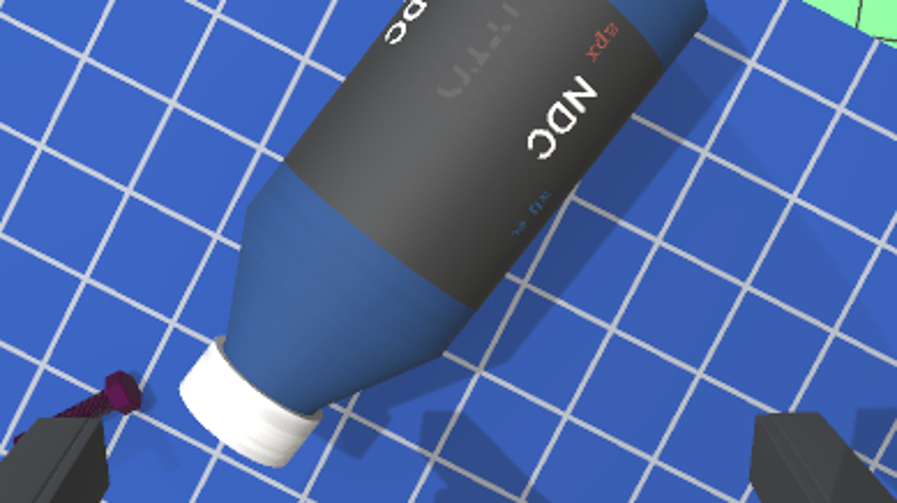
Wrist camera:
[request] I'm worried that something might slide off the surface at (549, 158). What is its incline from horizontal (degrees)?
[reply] 42
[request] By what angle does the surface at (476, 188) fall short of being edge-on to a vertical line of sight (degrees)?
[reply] 69
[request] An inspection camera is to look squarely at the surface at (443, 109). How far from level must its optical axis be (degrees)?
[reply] 80
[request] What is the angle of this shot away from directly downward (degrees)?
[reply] 4
